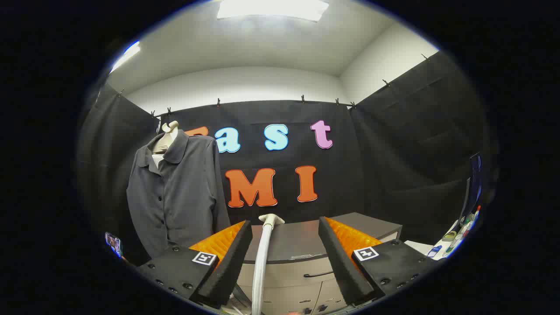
Prompt: What is the distance between the camera and the pale mannequin torso at pixel <168, 133> (centimeters)? A rough figure will do. Write numbers in words.
Response: forty-three centimetres

Prompt: Which one is more distant from the lens: the spot at pixel <377, 121> or the dark grey button-up shirt at pixel <177, 192>?
Response: the spot at pixel <377, 121>

Prompt: What's the camera depth reading for the spot at pixel <321, 93> (centimeters)? A rough figure will do. Write numbers in words.
Response: one hundred eighty centimetres

Prompt: So is the white garment steamer at pixel <263, 253> further from the camera than 20 centimetres, would you say? Reply YES or NO.
Response: YES

Prompt: Which one is farther, camera-wise: the spot at pixel <166, 151> or the spot at pixel <203, 106>?
Response: the spot at pixel <203, 106>

Prompt: Which object lies further away from the lens, the spot at pixel <190, 238> or the spot at pixel <298, 135>?
Response: the spot at pixel <298, 135>

Prompt: Distance of the spot at pixel <221, 133> from the lens (centimeters)? A rough figure will do. Write numbers in words.
Response: one hundred nine centimetres

Prompt: Give me the direct distance from the pale mannequin torso at pixel <168, 133> to the white garment steamer at pixel <263, 253>. Measure in centimeters. A rough figure will do. Write numbers in words.
Response: fifty-nine centimetres

